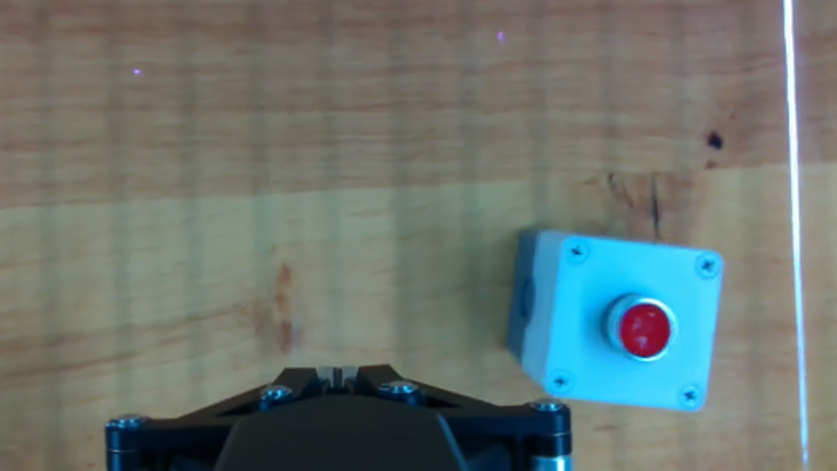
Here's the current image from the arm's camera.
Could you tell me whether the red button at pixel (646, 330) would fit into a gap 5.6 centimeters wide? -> Yep
